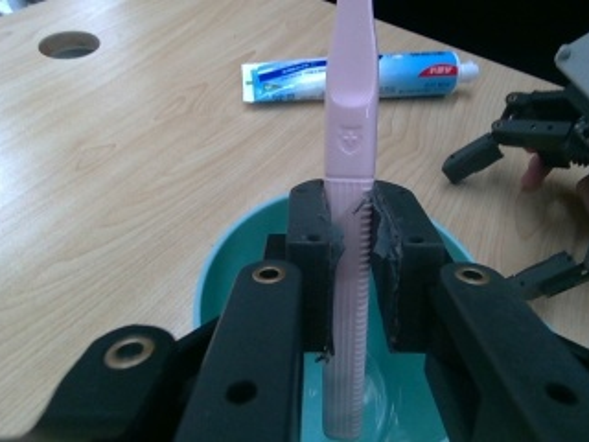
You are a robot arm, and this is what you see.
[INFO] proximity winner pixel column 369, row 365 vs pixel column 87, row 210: Pixel column 369, row 365.
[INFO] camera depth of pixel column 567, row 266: 0.201 metres.
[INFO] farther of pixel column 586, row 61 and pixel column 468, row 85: Pixel column 468, row 85.
